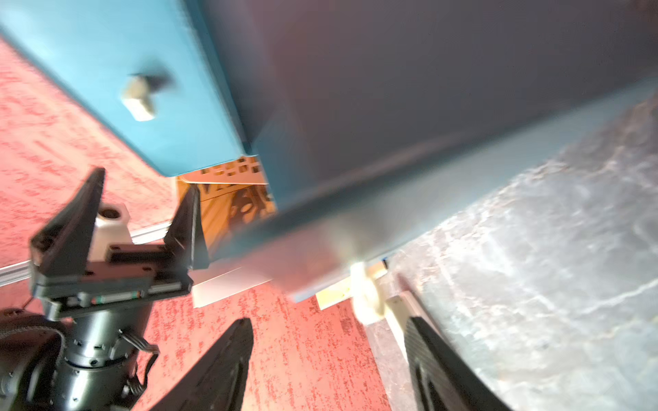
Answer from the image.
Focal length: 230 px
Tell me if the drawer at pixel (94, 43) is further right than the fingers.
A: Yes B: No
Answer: B
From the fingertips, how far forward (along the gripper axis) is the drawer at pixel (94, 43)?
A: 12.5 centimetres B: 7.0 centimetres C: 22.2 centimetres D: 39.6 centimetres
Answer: B
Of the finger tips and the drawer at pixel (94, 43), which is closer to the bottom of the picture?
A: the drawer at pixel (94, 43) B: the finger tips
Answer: B
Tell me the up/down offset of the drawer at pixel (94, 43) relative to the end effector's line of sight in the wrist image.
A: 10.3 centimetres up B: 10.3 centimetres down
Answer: A
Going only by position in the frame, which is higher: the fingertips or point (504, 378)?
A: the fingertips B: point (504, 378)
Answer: A
